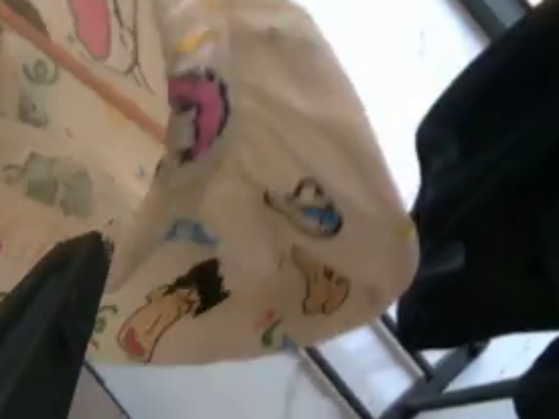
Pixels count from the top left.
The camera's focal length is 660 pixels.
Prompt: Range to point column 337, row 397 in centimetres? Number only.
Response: 106.6

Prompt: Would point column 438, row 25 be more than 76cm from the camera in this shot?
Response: yes

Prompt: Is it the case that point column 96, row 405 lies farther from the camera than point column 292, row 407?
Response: no

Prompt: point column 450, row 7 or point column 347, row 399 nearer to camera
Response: point column 347, row 399

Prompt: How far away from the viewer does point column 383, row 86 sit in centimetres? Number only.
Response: 128.1

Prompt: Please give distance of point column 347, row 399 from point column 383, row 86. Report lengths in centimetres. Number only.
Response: 60.0

